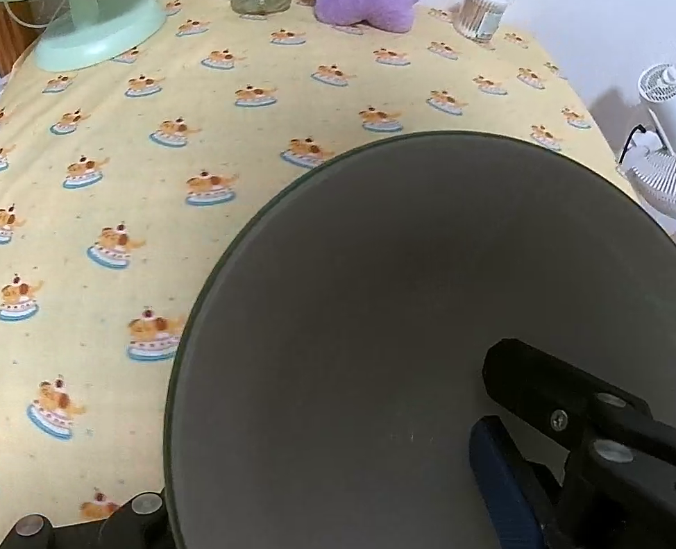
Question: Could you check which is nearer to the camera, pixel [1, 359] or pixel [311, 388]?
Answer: pixel [311, 388]

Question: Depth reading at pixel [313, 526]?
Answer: 3.3 inches

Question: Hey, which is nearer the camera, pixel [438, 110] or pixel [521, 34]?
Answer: pixel [438, 110]

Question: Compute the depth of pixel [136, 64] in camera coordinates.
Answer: 14.6 inches

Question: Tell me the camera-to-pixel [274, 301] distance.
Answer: 3.2 inches

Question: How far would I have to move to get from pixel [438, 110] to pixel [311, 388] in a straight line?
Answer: 14.2 inches

